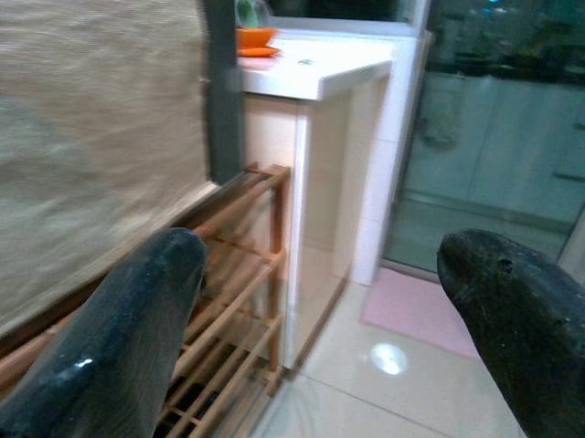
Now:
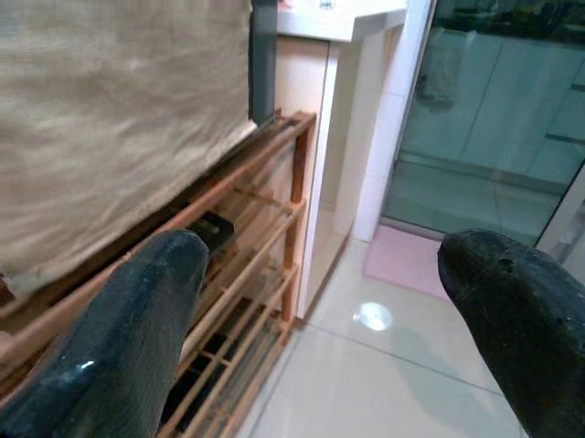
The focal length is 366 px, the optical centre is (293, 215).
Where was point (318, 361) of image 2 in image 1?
[307, 415]
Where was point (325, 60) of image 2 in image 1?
[295, 117]
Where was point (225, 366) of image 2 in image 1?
[195, 425]
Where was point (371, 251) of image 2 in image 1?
[371, 295]
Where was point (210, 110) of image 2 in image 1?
[156, 178]
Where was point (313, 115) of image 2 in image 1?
[287, 169]
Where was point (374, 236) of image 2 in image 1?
[373, 280]
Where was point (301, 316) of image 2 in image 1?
[289, 366]
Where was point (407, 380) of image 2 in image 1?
out of view
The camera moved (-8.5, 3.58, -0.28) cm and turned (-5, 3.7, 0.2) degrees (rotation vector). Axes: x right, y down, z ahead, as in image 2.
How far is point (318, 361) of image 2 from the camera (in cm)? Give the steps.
In image 1: (307, 415)
Lens distortion: small
Without the rotation = (307, 415) rotated by (5, -3.7, -0.2) degrees = (284, 375)
Disparity in x = 284 - 318 = -34 px
Pixels from centre = 284 - 293 = -9 px
Depth = (focal length · move right - pixels from centre · move ahead) / disparity = (366 · (-8.5) - (-9) · (-0.28)) / (-34) = (-3111 - 2.52) / (-34) = -3113.52 / (-34) = 91.6 cm
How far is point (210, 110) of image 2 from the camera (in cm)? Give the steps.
In image 1: (156, 178)
Lens distortion: small
Without the rotation = (156, 178) rotated by (5, -3.7, -0.2) degrees = (126, 144)
Disparity in x = 126 - 210 = -84 px
Pixels from centre = 126 - 293 = -167 px
Depth = (focal length · move right - pixels from centre · move ahead) / disparity = (366 · (-8.5) - (-167) · (-0.28)) / (-84) = (-3111 - 46.76) / (-84) = -3157.76 / (-84) = 37.6 cm
